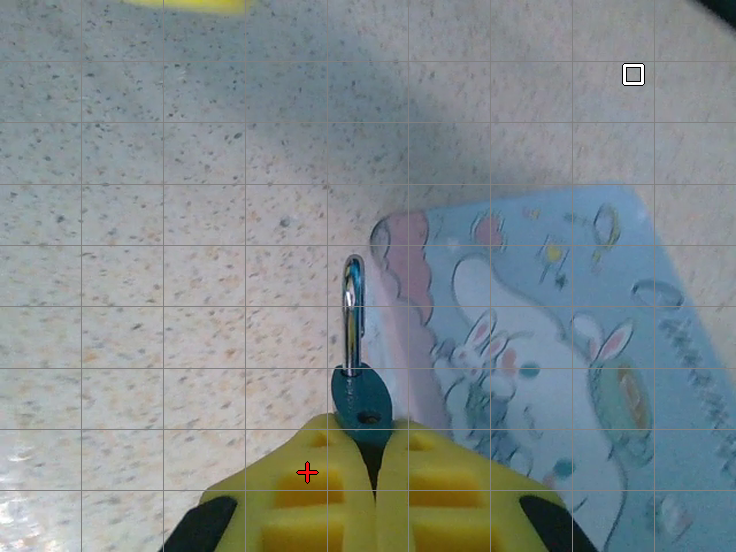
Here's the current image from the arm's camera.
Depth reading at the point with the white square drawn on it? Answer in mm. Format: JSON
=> {"estimate_mm": 350}
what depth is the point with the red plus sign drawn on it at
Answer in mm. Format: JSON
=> {"estimate_mm": 71}
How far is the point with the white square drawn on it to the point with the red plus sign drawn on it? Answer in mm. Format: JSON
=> {"estimate_mm": 402}
